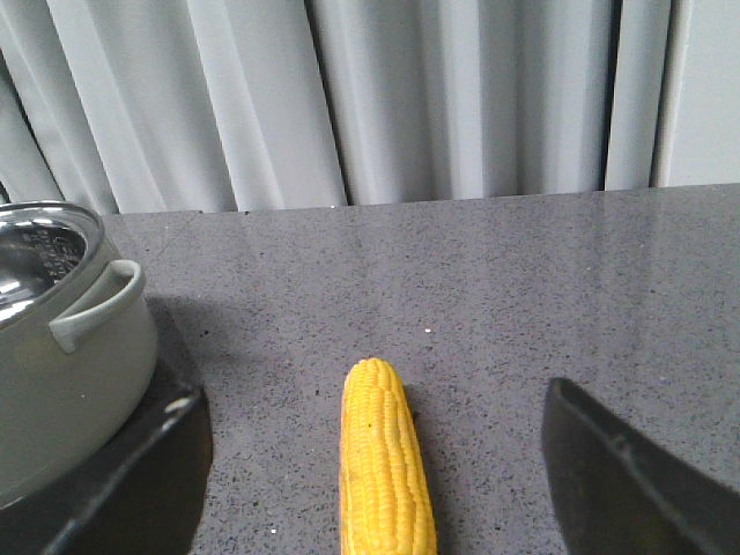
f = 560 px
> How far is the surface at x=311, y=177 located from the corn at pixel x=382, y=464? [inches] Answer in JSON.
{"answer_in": 18.2}
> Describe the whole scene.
A yellow ear of corn lies on a dark grey, speckled surface, with part of a grey-green pot with a handle at the left. Light grey curtain-like folds hang behind the surface. Two dark, blurry gripper fingers reach in from the bottom corners.
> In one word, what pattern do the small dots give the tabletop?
Speckled
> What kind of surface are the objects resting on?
A dark grey, speckled tabletop
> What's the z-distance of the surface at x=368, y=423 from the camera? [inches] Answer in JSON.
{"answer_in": 13.3}
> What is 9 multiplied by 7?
63
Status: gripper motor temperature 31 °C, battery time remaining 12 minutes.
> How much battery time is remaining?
12 minutes
